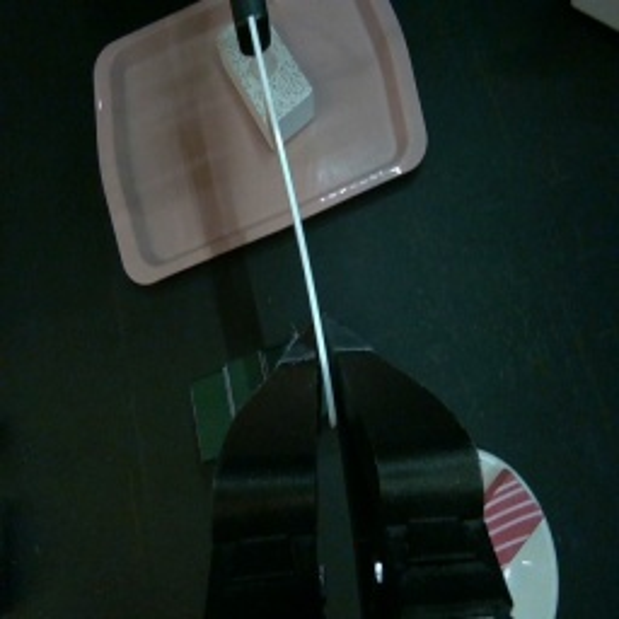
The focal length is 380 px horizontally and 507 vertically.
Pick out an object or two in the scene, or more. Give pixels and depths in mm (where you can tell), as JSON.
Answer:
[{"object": "grey sponge", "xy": [274, 88]}, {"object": "pink tray", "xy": [172, 170], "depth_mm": 240}]

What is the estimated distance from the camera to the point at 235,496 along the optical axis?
70 millimetres

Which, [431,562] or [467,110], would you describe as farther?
[467,110]

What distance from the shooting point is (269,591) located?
0.065 metres

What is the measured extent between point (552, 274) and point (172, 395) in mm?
226

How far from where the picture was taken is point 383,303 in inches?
8.55

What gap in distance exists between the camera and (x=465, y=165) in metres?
0.227

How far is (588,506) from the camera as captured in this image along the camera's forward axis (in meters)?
0.195

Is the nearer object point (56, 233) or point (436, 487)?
point (436, 487)

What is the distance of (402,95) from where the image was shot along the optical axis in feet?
0.751

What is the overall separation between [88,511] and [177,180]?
0.513 ft

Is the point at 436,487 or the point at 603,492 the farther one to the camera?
the point at 603,492

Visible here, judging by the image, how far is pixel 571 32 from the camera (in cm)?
23.7

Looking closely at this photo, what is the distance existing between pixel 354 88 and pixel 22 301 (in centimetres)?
23.2

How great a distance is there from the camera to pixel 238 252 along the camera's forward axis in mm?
234

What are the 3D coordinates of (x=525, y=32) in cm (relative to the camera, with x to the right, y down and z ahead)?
(13.6, -13.1, 23.8)

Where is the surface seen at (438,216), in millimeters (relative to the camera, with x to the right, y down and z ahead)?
(75, -40, 224)

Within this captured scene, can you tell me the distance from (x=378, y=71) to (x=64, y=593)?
293 millimetres
